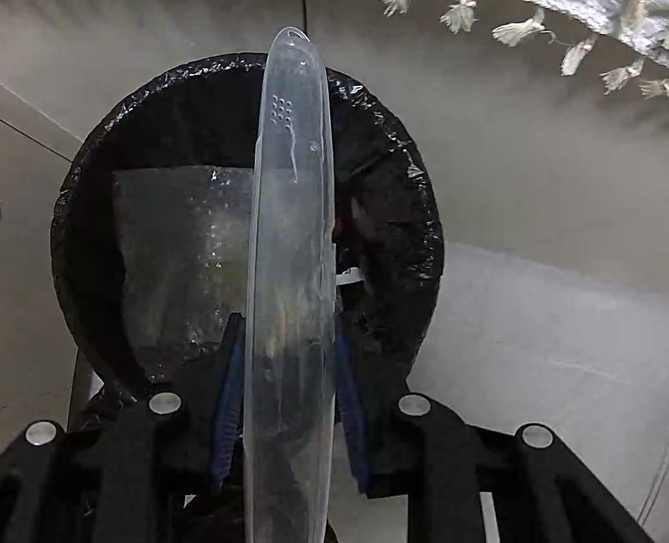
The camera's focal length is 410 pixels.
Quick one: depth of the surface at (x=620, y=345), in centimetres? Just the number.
90.4
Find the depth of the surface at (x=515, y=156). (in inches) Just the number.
13.2
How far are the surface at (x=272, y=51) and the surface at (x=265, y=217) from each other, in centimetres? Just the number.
6.7
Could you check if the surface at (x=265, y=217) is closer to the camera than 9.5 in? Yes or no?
Yes.
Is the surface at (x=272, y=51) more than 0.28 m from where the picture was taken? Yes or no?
No.
